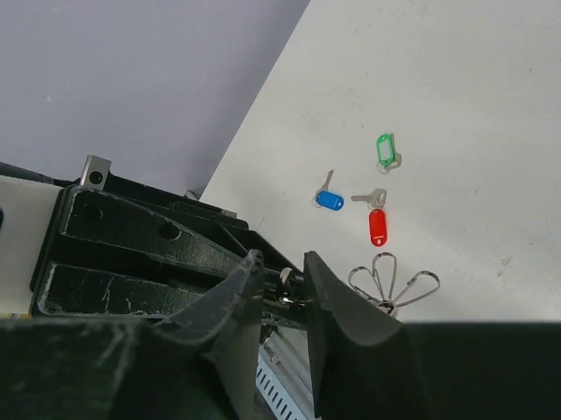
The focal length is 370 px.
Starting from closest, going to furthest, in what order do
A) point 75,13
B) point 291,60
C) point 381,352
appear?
point 381,352
point 75,13
point 291,60

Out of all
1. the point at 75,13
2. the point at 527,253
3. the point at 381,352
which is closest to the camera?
the point at 381,352

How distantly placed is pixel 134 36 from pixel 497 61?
564mm

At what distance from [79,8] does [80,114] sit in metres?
0.166

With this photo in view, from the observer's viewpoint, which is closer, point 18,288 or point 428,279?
point 18,288

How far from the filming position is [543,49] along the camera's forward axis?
388 mm

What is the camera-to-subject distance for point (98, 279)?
0.504ft

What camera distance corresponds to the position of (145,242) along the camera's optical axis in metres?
0.158

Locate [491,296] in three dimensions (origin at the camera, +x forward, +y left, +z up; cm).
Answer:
(35.3, -20.8, -8.5)

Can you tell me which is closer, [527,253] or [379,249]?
[527,253]

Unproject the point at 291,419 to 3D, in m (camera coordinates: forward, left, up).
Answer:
(0.470, -0.015, -0.275)

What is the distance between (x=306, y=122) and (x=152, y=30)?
1.046 feet

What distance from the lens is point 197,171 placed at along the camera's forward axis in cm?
81.6

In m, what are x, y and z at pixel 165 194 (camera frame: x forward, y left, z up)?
(0.193, 0.061, 0.008)

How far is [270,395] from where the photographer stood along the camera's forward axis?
506 mm

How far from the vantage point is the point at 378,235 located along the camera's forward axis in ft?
1.486

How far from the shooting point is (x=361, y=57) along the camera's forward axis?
1.880 ft

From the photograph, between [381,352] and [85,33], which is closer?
[381,352]

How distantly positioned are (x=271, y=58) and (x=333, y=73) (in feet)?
0.778

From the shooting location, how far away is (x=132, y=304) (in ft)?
0.515

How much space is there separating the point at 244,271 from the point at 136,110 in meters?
0.664

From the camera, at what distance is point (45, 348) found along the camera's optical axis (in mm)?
33

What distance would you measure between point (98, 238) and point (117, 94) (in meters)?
0.594
